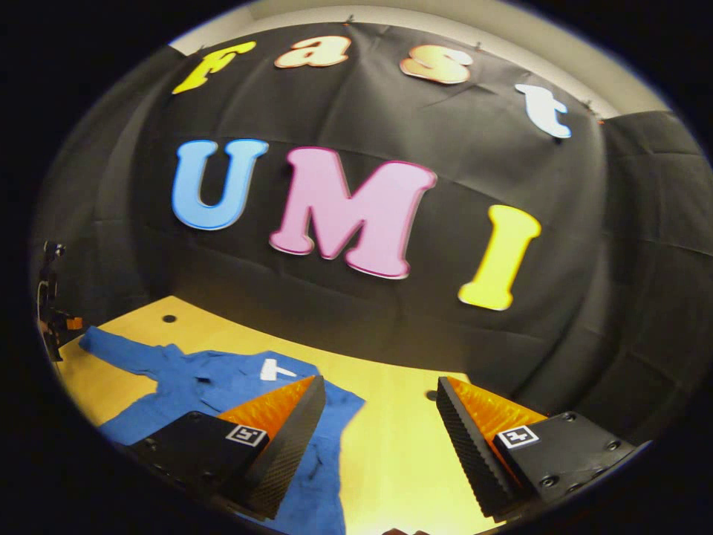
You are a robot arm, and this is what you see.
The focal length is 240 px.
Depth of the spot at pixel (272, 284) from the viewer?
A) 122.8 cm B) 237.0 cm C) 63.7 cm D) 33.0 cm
C)

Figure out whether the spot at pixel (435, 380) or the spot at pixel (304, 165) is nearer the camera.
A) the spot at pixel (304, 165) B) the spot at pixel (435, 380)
A)

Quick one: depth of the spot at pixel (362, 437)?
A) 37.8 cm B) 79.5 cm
A)

